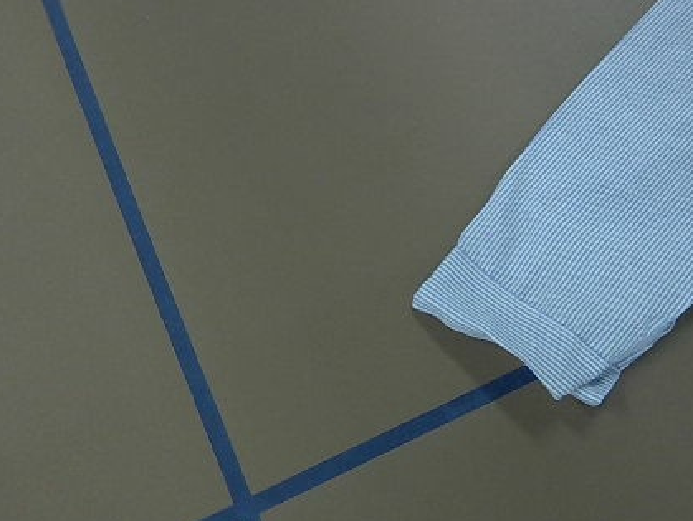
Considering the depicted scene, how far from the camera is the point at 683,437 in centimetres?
40.1

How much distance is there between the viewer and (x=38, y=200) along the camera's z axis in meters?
0.462

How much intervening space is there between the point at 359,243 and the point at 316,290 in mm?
36

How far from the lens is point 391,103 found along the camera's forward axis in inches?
18.11

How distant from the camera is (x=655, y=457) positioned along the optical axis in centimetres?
40.0

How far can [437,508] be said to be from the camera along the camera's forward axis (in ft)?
1.323

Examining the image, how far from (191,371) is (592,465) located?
0.730ft

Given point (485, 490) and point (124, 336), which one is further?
point (124, 336)

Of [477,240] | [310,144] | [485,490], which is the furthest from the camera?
[310,144]

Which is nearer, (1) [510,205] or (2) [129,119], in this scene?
(1) [510,205]

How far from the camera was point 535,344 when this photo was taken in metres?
0.399

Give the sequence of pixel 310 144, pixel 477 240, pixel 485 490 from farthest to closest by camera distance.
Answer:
pixel 310 144 → pixel 477 240 → pixel 485 490

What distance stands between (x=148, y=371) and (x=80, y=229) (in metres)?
0.093

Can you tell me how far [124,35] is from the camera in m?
0.484

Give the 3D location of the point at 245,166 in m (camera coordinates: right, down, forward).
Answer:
(-0.059, -0.055, 0.457)

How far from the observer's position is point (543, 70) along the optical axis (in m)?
0.458

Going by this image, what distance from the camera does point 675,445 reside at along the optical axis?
0.400 metres

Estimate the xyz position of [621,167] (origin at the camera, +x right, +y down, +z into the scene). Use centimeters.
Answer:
(16.0, -5.4, 43.5)

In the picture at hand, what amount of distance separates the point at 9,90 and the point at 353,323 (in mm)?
253

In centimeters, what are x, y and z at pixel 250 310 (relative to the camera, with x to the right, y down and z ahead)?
(-5.3, 2.8, 43.7)

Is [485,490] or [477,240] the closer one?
[485,490]

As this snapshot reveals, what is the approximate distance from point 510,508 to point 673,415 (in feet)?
0.334

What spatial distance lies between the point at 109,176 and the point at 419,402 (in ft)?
0.729
